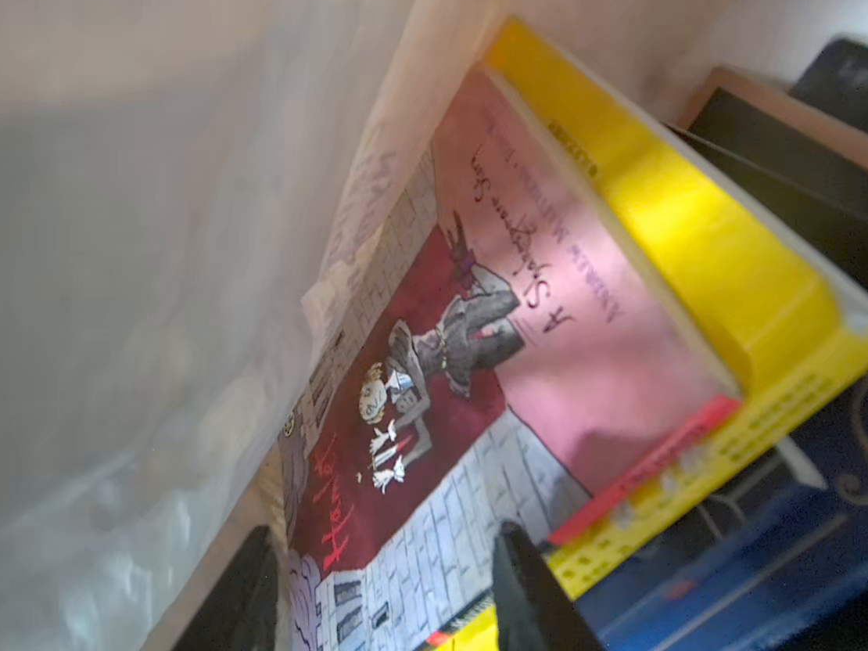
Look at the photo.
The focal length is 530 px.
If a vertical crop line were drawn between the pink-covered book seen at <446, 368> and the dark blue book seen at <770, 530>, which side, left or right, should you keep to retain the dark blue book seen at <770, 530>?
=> right
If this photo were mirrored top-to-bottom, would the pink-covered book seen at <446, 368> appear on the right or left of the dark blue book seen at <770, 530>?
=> left
